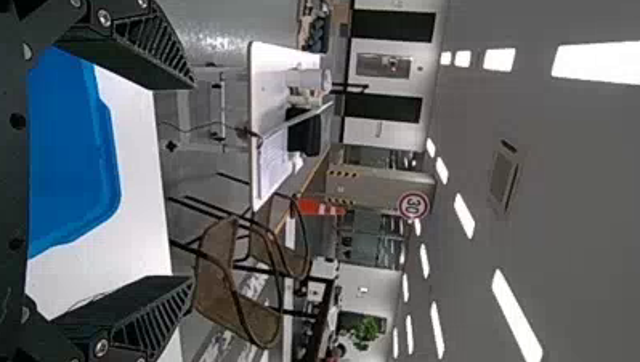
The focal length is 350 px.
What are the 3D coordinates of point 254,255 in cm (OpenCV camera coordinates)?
(-42.3, 48.1, 223.4)

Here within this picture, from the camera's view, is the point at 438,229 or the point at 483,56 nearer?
the point at 483,56

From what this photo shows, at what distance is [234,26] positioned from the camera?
8.642ft

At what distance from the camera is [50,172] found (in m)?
0.36

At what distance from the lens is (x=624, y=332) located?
2.09 meters

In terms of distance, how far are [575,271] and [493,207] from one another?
177.5 centimetres

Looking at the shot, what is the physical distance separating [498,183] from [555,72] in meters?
1.53

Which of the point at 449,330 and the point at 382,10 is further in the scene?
the point at 382,10

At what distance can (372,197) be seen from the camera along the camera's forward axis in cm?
857.7

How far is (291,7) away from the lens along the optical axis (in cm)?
404.5

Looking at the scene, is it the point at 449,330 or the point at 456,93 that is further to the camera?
the point at 456,93

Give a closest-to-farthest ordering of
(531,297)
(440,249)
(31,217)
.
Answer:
(31,217) → (531,297) → (440,249)

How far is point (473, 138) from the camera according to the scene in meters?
5.66

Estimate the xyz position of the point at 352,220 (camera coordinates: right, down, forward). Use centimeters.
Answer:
(98.8, 121.6, 1071.7)

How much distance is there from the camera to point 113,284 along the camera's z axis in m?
0.51

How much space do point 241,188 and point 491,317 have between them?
331.9cm

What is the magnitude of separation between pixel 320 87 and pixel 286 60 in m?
0.19

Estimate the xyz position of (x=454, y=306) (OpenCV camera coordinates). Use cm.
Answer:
(218.0, 204.4, 557.4)

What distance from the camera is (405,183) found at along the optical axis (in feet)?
27.57

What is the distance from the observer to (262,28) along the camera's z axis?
319.4 centimetres

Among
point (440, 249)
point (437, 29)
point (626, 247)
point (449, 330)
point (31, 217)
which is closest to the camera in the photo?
point (31, 217)

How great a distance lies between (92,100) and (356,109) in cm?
1000.5

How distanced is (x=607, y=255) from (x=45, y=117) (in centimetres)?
301.6
